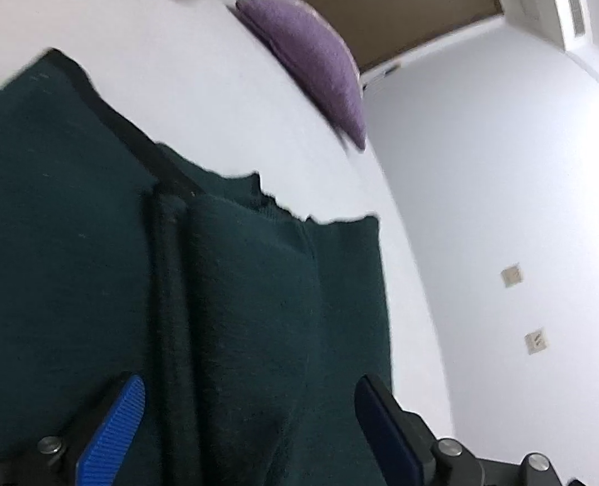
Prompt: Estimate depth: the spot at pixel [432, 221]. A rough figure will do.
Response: 1802 mm

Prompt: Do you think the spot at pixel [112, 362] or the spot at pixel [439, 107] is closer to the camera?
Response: The spot at pixel [112, 362]

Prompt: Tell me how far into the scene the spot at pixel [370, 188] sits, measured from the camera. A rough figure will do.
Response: 825 mm

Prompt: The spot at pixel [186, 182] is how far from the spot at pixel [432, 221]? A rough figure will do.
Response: 1797 mm

